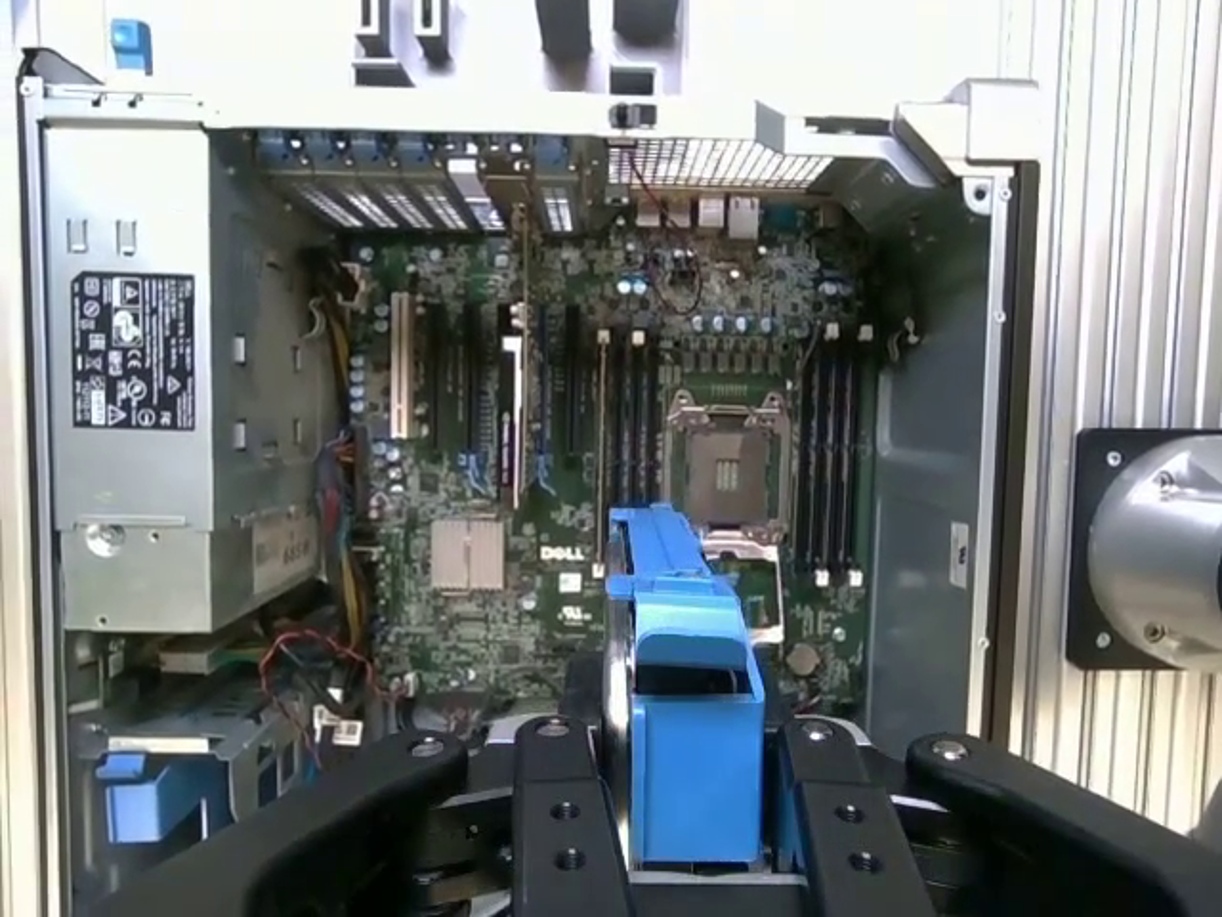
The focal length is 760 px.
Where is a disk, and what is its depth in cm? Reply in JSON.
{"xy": [688, 705], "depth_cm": 11.7}
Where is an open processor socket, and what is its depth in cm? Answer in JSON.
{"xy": [737, 469], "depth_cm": 46.3}
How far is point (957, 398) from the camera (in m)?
0.355
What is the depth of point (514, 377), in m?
0.388
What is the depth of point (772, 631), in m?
0.438
